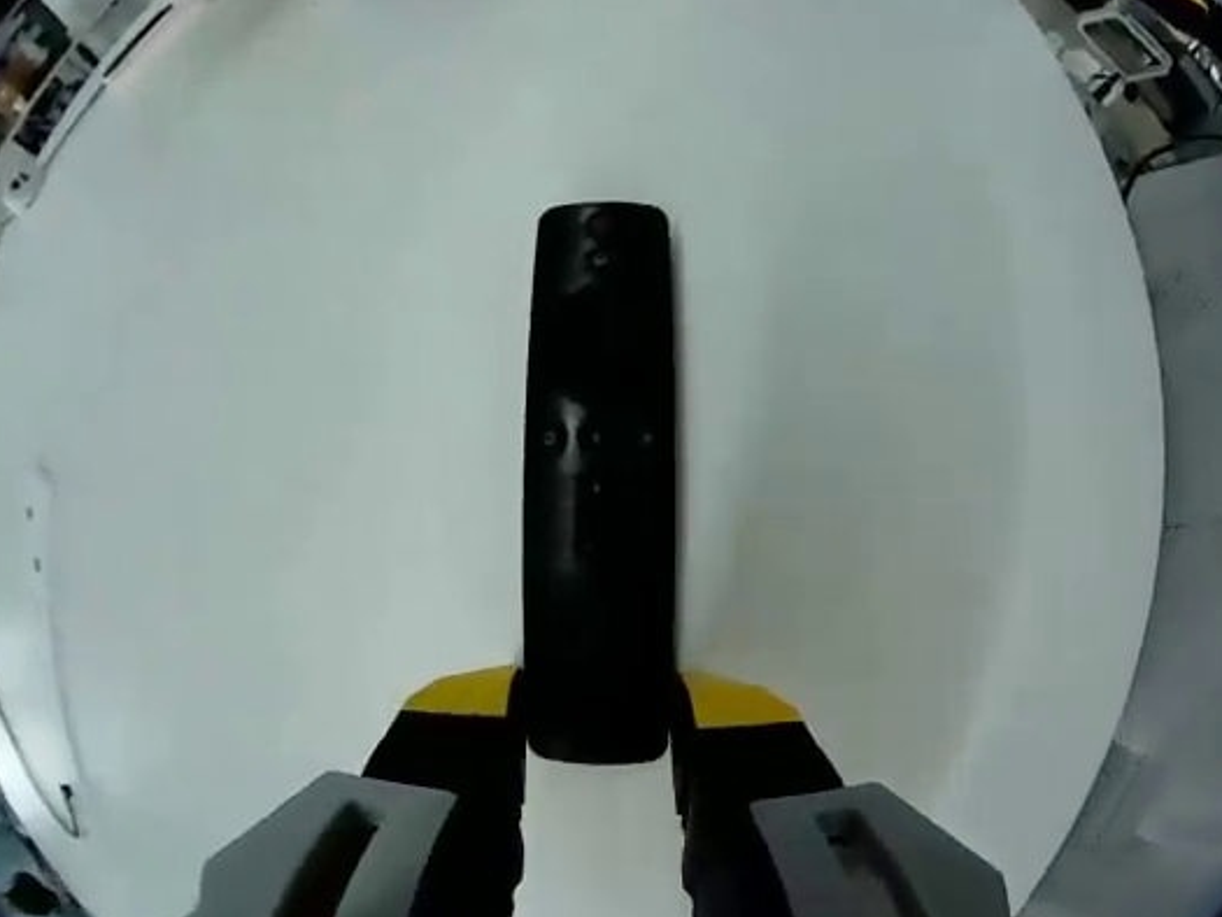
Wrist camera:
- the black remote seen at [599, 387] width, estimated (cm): 3.5
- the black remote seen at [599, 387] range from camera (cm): 11.1
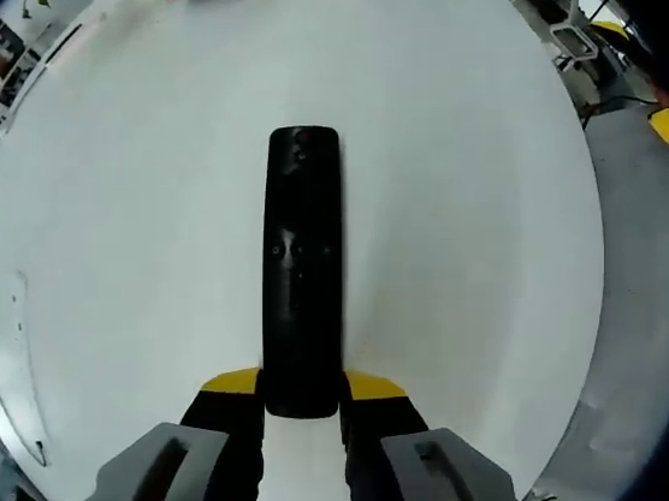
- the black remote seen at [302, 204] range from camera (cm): 11.3
